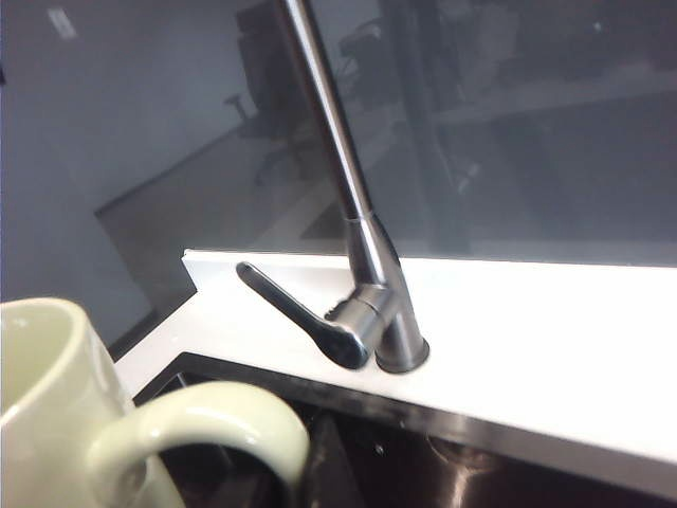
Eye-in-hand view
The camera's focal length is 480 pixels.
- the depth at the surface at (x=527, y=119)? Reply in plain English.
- The surface at (x=527, y=119) sits about 34.1 cm away.
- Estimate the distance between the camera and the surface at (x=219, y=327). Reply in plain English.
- Estimated at 56.1 cm.
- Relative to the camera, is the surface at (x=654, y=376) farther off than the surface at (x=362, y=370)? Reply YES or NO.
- NO
